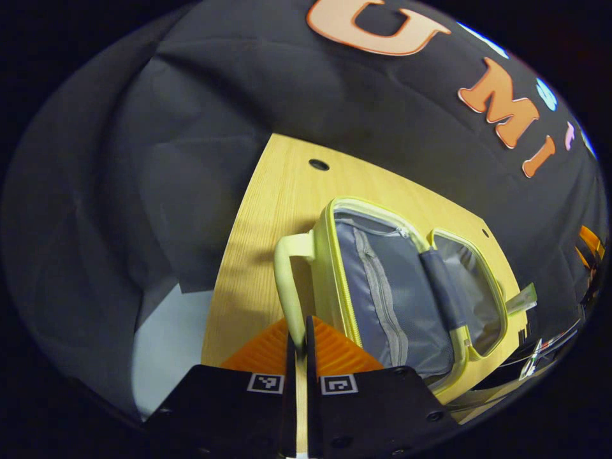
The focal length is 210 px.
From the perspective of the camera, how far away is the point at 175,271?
78.9 cm

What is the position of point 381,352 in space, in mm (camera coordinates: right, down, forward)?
(79, 144, 165)

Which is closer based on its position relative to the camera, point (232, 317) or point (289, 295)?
point (289, 295)

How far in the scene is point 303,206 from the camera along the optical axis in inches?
14.48

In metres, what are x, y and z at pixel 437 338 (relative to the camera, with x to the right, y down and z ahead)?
(0.178, 0.164, 0.195)

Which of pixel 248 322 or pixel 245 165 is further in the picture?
pixel 245 165

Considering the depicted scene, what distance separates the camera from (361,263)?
0.255 meters

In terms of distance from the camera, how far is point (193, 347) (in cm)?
71.4

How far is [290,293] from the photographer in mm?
123

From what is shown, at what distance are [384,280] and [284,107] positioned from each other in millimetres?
511

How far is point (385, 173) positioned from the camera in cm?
59.9

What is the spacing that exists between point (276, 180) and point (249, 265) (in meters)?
0.222

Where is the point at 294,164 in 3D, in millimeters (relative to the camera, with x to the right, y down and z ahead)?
(-27, -175, 457)

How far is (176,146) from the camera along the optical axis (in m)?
0.459

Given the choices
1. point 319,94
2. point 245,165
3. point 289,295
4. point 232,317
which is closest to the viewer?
point 289,295

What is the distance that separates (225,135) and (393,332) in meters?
0.623

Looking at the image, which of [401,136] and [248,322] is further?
[401,136]

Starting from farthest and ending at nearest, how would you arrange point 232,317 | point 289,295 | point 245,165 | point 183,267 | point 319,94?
point 183,267 > point 245,165 > point 319,94 > point 232,317 > point 289,295

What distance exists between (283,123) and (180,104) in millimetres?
308

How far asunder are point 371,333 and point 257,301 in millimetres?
135

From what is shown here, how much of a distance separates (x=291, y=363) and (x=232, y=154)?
0.600 metres

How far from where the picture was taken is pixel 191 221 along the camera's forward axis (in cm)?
65.3

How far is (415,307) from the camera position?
0.752ft
